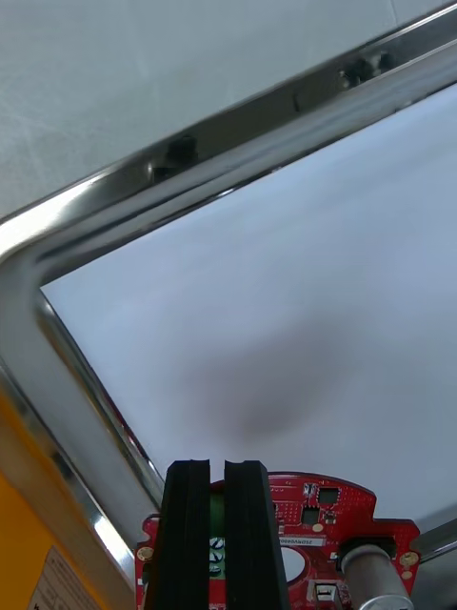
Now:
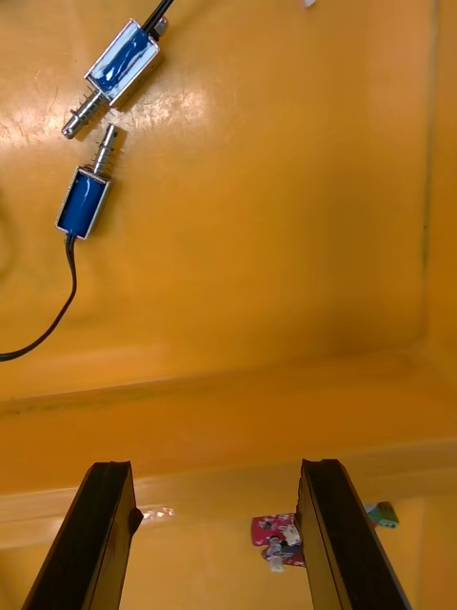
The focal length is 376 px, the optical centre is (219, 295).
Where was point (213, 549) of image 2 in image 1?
out of view
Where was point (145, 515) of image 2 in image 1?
out of view
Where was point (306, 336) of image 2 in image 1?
out of view
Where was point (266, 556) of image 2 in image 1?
out of view
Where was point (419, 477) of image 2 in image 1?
out of view
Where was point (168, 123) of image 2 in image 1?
out of view
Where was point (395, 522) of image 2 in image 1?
out of view
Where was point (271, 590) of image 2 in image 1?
out of view
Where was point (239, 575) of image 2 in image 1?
out of view
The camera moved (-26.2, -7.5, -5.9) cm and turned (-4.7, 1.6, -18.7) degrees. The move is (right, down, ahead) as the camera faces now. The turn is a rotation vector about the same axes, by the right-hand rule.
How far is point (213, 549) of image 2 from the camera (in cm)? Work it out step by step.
Match in image 1: out of view, so can't triangulate
Estimated depth ≈ 25.6 cm
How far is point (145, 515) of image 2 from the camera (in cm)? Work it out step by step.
Match in image 1: out of view, so can't triangulate
Estimated depth ≈ 15.9 cm
